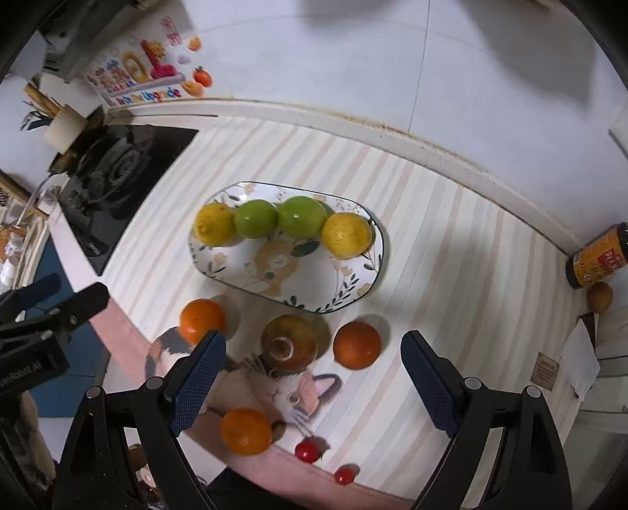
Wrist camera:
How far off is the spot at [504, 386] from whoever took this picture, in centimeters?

23.4

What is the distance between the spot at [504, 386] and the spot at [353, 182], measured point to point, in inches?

15.3

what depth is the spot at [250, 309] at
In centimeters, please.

31.6

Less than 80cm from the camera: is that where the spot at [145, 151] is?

Yep

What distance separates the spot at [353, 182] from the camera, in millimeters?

360

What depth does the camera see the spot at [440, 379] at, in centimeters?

7.1

